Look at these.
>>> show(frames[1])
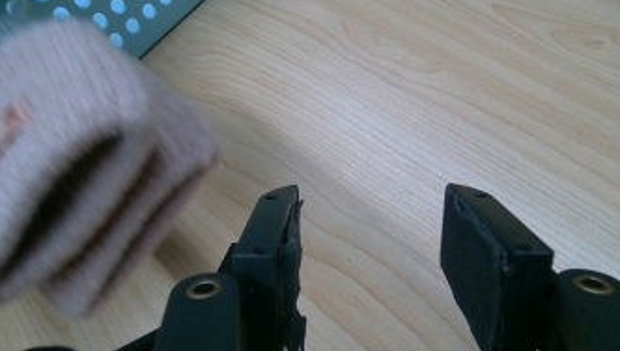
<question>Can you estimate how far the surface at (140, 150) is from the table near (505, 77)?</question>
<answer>7.4in.</answer>
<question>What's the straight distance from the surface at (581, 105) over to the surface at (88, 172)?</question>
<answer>8.6in.</answer>
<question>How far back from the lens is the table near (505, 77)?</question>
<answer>8.5in.</answer>
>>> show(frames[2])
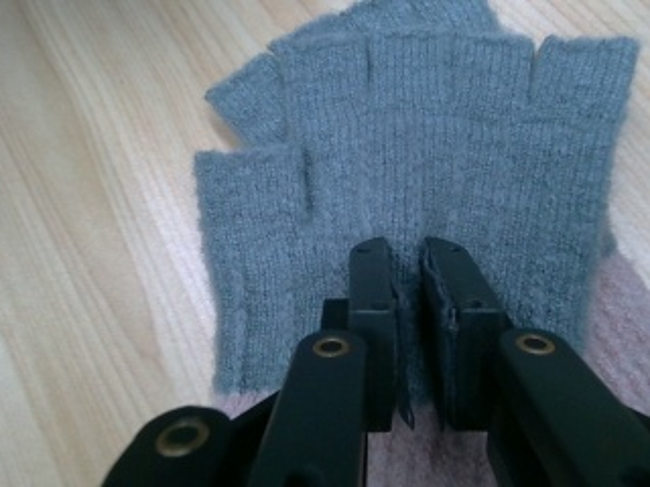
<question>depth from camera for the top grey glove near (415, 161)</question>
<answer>4.2in.</answer>
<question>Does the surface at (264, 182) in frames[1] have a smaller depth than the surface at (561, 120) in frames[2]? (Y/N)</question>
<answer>N.</answer>
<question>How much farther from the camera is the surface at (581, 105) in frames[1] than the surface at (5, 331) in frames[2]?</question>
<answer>2.1in.</answer>
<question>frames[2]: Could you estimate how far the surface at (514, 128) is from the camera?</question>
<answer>4.1in.</answer>
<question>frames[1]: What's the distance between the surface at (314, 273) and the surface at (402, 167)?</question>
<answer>2.7in.</answer>
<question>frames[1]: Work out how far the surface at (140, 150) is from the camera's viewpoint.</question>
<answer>5.0in.</answer>
